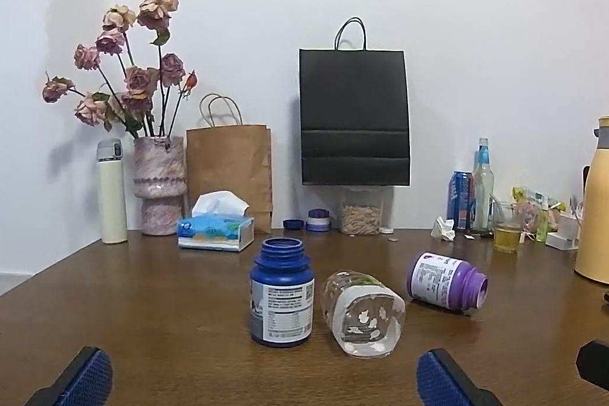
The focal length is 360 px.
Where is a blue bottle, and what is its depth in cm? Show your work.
Location: (280, 277)
Opposite edges: (250, 292), (313, 292)
Size in pixels = 313 - 250 = 63 px
Actual size ≈ 5.9 cm
Distance = focal length · actual size / size in pixels = 360 · 5.9 / 63 = 33.7 cm
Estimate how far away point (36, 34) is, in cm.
81.1
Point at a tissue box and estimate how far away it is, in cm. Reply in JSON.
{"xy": [201, 232], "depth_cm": 69.7}
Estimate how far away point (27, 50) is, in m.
0.823
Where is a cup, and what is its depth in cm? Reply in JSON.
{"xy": [505, 214], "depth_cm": 73.1}
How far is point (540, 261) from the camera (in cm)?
59.9
